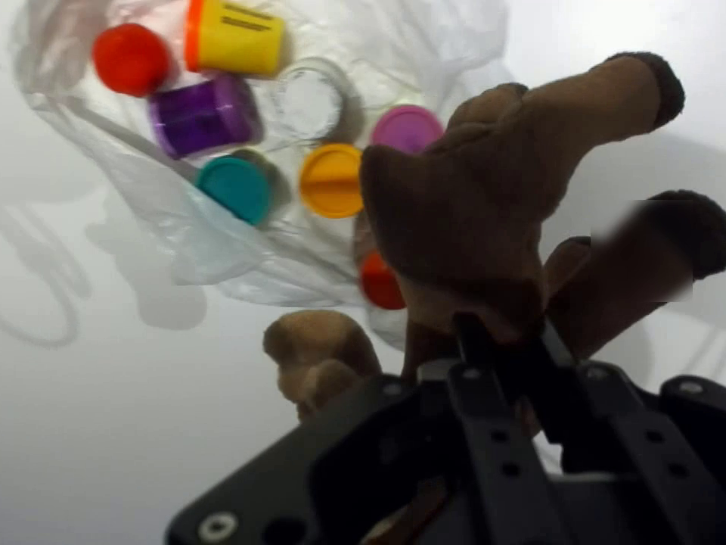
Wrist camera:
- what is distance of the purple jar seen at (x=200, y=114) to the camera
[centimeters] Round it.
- approx. 37 centimeters
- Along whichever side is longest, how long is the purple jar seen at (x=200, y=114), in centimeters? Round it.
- approx. 7 centimeters
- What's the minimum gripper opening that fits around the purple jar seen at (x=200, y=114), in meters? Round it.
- approx. 0.04 meters
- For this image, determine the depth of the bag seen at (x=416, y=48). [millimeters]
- approx. 347 millimeters
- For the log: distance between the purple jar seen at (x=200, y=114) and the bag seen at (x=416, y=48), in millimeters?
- approx. 147 millimeters
